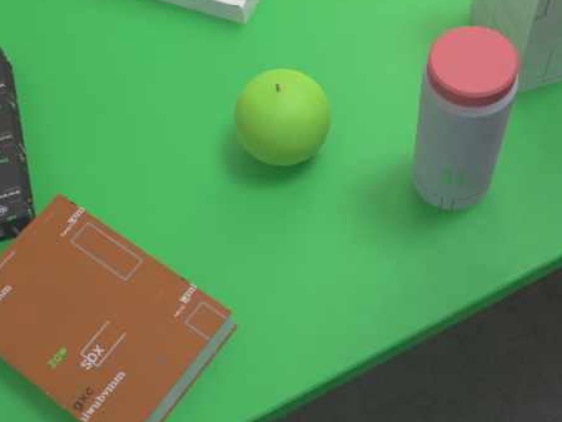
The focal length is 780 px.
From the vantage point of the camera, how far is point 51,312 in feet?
1.904

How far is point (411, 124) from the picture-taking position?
0.666 meters

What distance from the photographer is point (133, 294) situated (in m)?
0.581

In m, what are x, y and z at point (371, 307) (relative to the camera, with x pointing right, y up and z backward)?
(0.068, -0.073, -0.592)

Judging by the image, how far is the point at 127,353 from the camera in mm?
560

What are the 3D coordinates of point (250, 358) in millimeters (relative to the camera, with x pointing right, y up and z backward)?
(-22, -109, -582)

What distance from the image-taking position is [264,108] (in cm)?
60.2

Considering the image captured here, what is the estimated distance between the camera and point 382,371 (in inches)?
52.80

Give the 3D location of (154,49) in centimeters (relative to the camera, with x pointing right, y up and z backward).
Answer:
(-11.7, 15.0, -73.1)

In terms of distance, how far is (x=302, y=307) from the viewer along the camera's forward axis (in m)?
0.597

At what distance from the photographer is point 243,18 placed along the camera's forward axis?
72.7 centimetres

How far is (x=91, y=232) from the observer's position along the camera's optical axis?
609 mm
